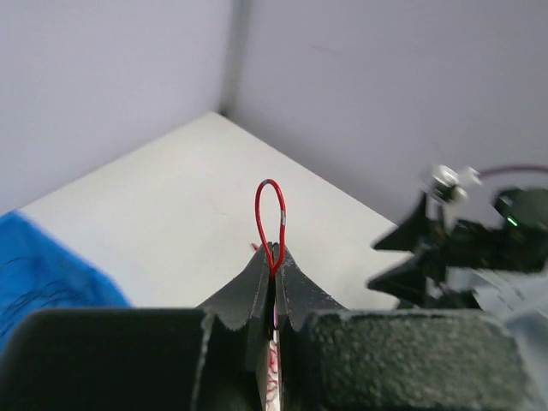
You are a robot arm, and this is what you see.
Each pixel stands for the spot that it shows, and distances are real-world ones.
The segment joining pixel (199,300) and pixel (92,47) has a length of 49 cm.
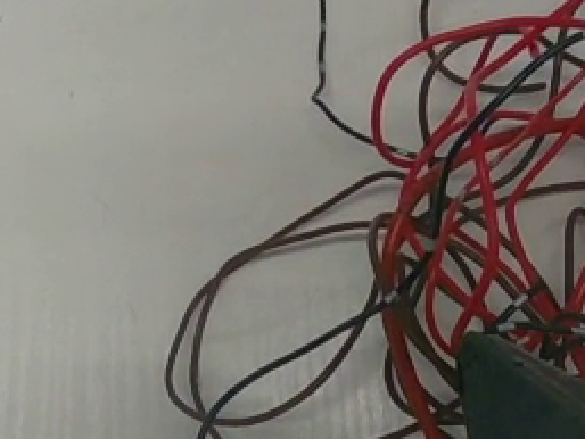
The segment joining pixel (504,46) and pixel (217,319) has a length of 10 cm.
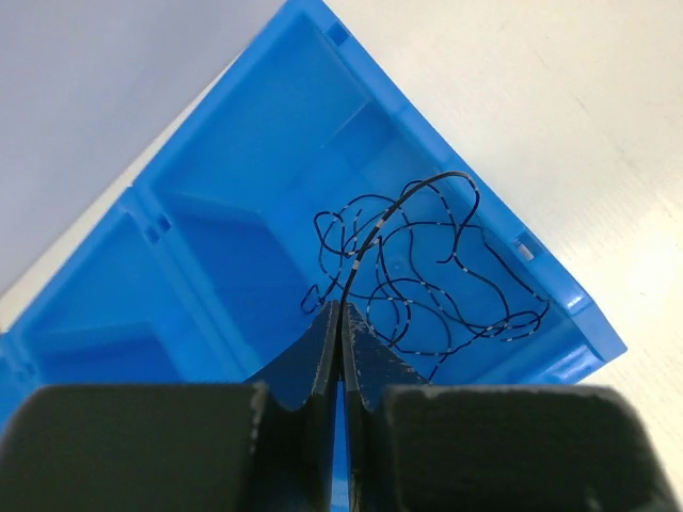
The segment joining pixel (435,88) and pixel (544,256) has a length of 18 cm.
